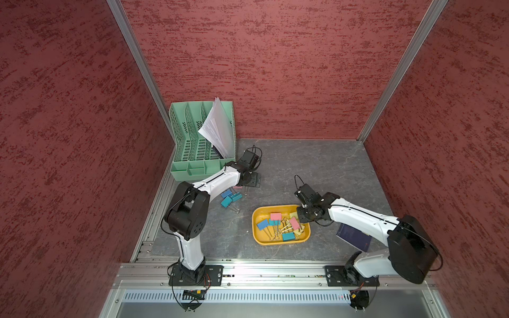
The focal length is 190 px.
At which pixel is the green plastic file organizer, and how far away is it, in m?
(194, 153), 1.134 m
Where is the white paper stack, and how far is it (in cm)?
(218, 126), 95.0 cm
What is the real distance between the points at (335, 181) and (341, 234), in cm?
28.6
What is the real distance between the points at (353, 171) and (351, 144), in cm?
21.2
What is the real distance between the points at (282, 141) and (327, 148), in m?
0.285
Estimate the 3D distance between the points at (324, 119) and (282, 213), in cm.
62.0
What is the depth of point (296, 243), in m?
0.838
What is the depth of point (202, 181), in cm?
56.0
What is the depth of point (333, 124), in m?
1.184
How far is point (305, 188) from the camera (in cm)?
70.2
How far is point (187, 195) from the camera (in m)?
0.533
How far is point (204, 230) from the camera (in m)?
0.874
